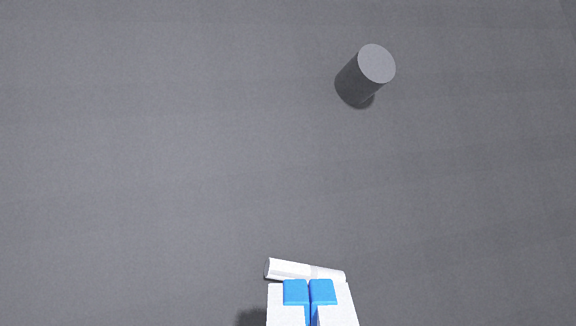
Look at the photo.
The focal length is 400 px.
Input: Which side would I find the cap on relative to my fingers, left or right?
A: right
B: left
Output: A
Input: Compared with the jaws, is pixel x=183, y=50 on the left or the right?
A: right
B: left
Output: B
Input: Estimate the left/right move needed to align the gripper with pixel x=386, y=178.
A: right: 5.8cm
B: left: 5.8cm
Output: A
